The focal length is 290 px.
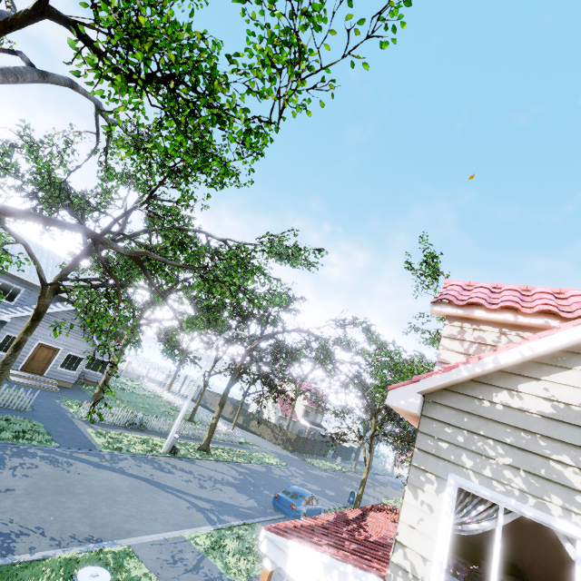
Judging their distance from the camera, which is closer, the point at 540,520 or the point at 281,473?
the point at 540,520

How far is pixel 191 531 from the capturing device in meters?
11.3

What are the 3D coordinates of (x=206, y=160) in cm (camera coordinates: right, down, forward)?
(-137, -213, 475)

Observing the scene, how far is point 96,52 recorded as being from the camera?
5.04m

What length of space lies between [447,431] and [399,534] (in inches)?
62.2

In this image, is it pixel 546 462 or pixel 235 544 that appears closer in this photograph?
pixel 546 462

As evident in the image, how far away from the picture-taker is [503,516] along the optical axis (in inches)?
150

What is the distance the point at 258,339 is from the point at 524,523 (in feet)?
67.4

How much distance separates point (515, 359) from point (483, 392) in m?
0.68

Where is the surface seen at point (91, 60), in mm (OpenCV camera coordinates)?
(-3114, -3596, 4539)

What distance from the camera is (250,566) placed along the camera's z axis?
1012cm

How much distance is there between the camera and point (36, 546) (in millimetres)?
7691

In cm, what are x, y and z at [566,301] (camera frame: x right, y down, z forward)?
(500, 21, 526)

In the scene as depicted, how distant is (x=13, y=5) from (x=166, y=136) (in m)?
4.26

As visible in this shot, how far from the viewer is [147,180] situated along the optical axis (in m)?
15.1

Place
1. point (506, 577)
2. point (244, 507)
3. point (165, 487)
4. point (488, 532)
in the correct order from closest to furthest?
point (506, 577)
point (488, 532)
point (165, 487)
point (244, 507)

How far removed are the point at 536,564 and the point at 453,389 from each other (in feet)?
14.5

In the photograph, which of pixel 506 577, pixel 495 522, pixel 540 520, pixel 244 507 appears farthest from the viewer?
pixel 244 507

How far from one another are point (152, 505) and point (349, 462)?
48856 millimetres

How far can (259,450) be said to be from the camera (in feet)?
101

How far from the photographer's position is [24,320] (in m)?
20.4

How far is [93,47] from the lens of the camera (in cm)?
502

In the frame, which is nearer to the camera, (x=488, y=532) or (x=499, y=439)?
(x=499, y=439)
